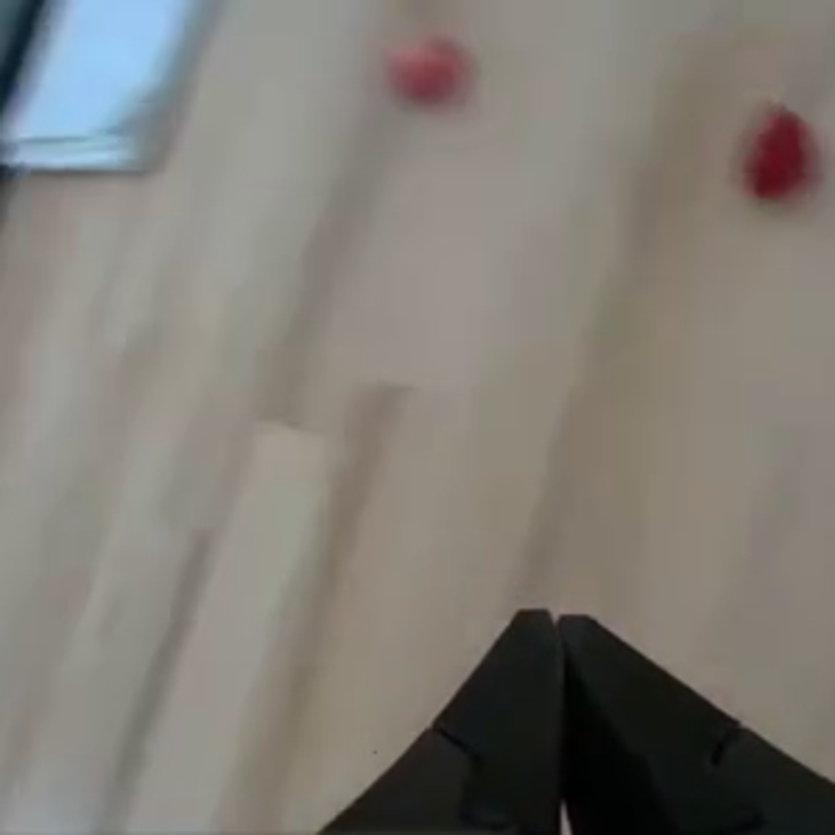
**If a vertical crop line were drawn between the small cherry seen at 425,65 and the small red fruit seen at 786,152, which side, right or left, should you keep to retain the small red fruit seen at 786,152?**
Right.

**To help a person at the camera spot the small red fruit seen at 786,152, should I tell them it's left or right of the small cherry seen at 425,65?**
Right.

